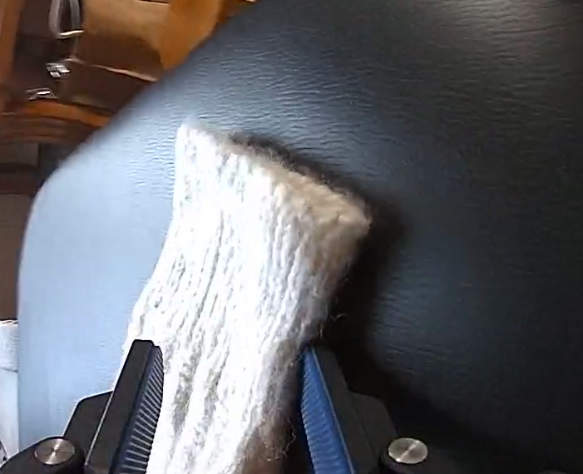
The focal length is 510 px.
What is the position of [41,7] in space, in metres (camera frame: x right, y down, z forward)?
(-0.437, -0.406, 0.766)

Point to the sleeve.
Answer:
[240,327]

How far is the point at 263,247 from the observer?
0.501 ft

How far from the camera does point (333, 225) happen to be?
0.137 m

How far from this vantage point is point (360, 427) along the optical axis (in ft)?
0.294

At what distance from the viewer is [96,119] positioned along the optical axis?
0.889 metres

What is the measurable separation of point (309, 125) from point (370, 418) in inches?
3.85

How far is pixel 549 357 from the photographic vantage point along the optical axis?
0.096 metres

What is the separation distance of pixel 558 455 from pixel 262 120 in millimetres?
143

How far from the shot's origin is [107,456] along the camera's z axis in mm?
77

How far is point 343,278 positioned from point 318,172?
0.113 ft

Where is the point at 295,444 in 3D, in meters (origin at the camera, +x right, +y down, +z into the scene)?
(0.002, 0.063, 0.148)

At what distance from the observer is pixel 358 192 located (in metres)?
0.142

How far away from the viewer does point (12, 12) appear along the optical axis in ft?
2.220
